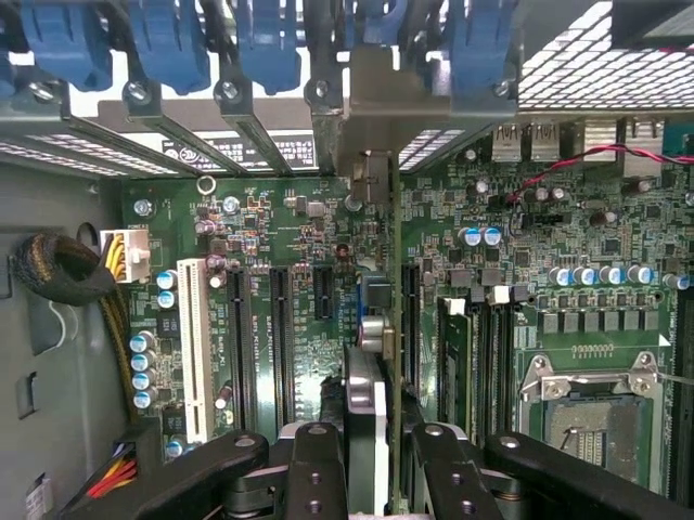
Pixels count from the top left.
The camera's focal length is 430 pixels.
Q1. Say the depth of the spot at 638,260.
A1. About 8.4 inches.

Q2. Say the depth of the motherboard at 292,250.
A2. About 8.1 inches.

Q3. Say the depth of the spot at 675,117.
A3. About 7.0 inches.

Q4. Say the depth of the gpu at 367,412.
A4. About 4.5 inches.

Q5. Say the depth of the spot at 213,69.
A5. About 3.6 inches.

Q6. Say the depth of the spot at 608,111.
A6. About 6.7 inches.

